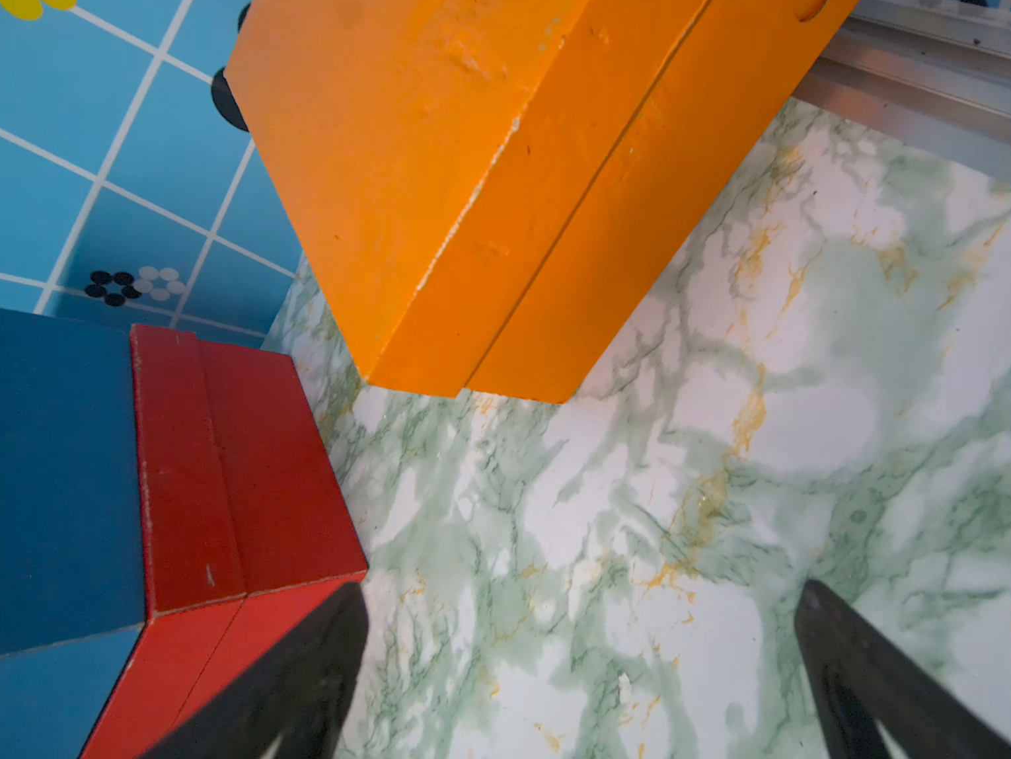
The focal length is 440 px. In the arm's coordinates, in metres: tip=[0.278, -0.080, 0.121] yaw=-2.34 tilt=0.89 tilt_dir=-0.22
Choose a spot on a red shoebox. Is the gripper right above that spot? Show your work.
Red shoebox: at (251, 545)
Where the gripper would land: (719, 547)
Offset right in the picture ≈ -0.271 m
Offset up in the picture ≈ -0.015 m
Picture right, in the arm's axes = (cos(yaw), sin(yaw)) = (cos(-2.34), sin(-2.34)) = (-0.696, -0.718)
Picture up, in the arm's axes = (-sin(yaw), cos(yaw)) = (0.718, -0.696)
Move = offset right * picture right + offset up * picture up = -0.271 * (-0.696, -0.718) + (-0.015) * (0.718, -0.696) = (0.178, 0.205) m
Target = tip + move = (0.278, -0.080) + (0.178, 0.205) = (0.456, 0.125) m
Distance to move = sqrt(0.178^2 + 0.205^2) = 0.271 m
Lined up (within 0.02 m)? 0.271 >= 0.02, so no
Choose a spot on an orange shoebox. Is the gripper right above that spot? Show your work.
Orange shoebox: at (507, 126)
Where the gripper would land: (719, 547)
Offset right in the picture ≈ -0.022 m
Offset up in the picture ≈ 0.121 m
Picture right, in the arm's axes = (cos(yaw), sin(yaw)) = (cos(-2.34), sin(-2.34)) = (-0.696, -0.718)
Picture up, in the arm's axes = (-sin(yaw), cos(yaw)) = (0.718, -0.696)
Move = offset right * picture right + offset up * picture up = -0.022 * (-0.696, -0.718) + 0.121 * (0.718, -0.696) = (0.102, -0.068) m
Target = tip + move = (0.278, -0.080) + (0.102, -0.068) = (0.380, -0.148) m
Distance to move = sqrt(0.102^2 + (-0.068)^2) = 0.123 m
Lined up (within 0.02 m)? 0.123 >= 0.02, so no
